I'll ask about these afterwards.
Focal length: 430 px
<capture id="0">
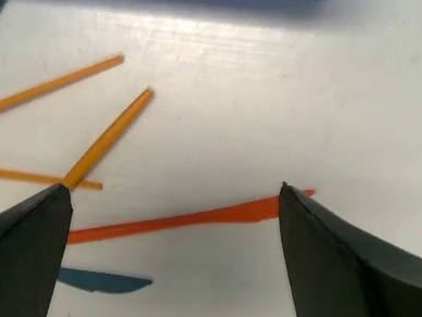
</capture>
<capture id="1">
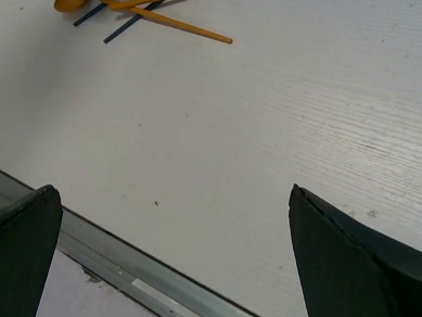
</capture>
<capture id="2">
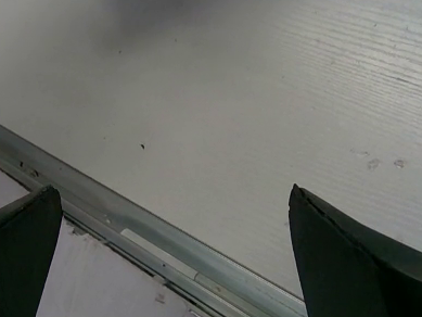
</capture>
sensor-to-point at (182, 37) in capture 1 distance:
446 mm.
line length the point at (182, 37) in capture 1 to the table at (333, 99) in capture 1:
176 mm.
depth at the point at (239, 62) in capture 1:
409 mm.
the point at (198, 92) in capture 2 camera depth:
328 mm.
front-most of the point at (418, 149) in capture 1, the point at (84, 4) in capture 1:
The point at (418, 149) in capture 1.
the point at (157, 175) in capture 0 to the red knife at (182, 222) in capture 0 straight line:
33 mm.
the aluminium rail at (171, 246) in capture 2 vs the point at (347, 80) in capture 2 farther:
The aluminium rail at (171, 246) in capture 2.
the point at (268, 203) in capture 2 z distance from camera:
299 mm.
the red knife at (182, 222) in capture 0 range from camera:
266 mm.
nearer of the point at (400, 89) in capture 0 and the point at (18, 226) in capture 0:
The point at (18, 226) in capture 0.
